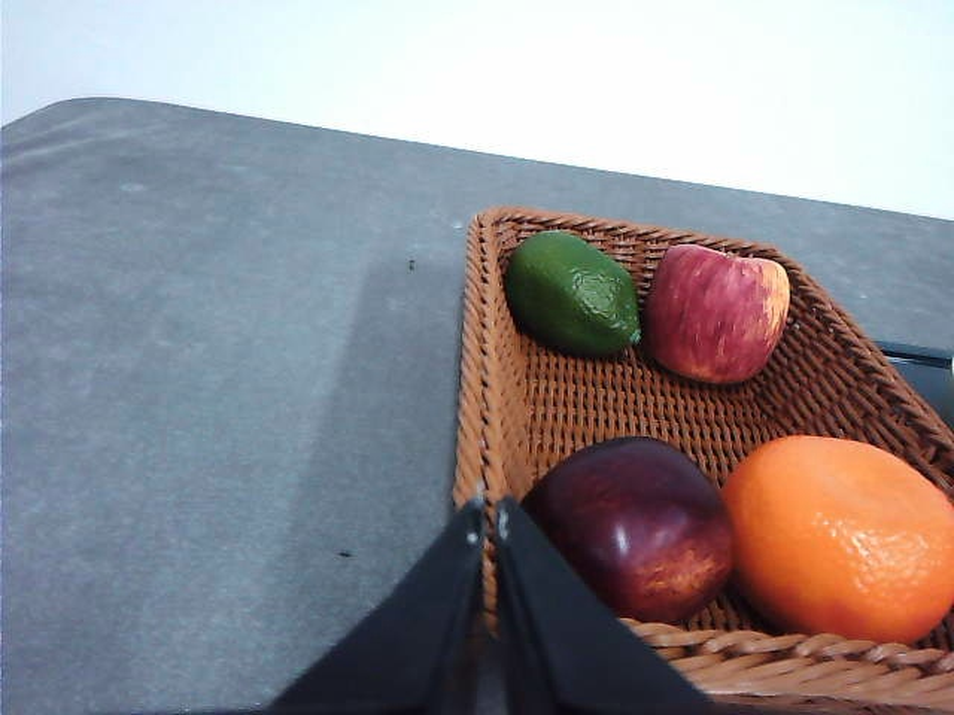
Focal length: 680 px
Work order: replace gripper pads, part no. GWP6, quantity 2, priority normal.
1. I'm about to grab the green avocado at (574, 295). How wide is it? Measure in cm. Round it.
6
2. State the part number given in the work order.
The part number is GWP6.
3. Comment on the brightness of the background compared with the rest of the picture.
The background is very bright and nearly washed out to white, while the rest is more moderately lit.
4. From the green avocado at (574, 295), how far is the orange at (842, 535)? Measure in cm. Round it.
18
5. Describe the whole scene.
A brown woven basket sits on a grey surface, holding a green avocado-like fruit, a red and yellow apple, a dark red fruit and an orange. The tips of a dark gripper reach in from the bottom edge, near the left side of the basket. The background beyond the surface is plain and white.
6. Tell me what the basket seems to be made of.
It seems to be made of woven wicker or a similar wicker-like material.
